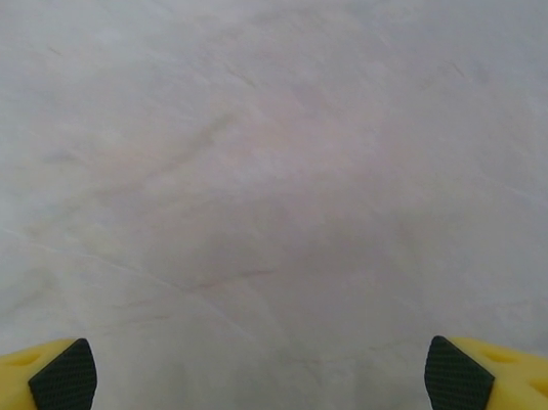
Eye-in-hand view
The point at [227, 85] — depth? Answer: Roughly 18.0 cm
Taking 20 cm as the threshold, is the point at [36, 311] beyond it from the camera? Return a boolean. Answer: False
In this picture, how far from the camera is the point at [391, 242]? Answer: Roughly 15.0 cm
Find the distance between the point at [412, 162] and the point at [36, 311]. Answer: Roughly 15.3 cm
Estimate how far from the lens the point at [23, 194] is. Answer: Roughly 15.8 cm
